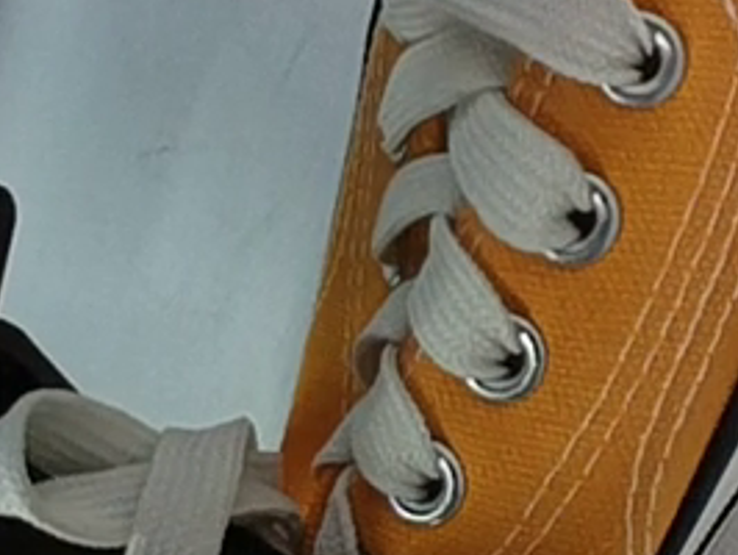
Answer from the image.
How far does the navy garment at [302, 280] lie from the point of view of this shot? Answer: no navy garment in view
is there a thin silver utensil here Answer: no
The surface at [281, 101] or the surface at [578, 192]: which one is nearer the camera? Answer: the surface at [578, 192]
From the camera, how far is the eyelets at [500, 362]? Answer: 10.1 cm
